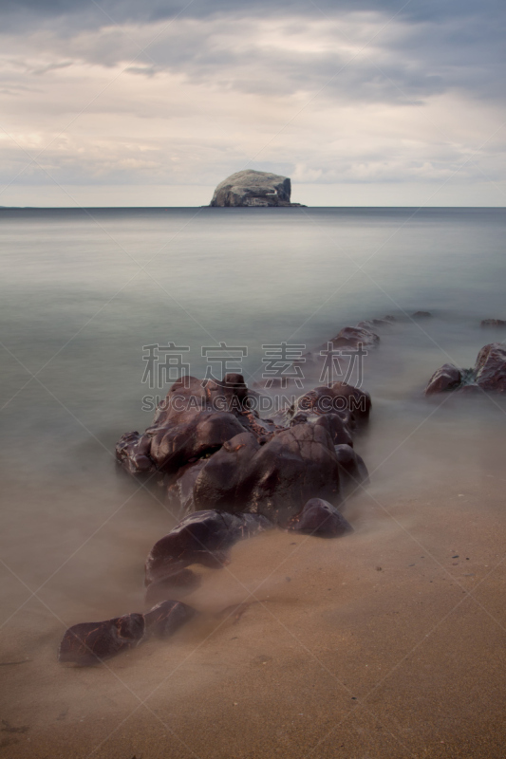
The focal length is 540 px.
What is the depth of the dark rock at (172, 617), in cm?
354.5
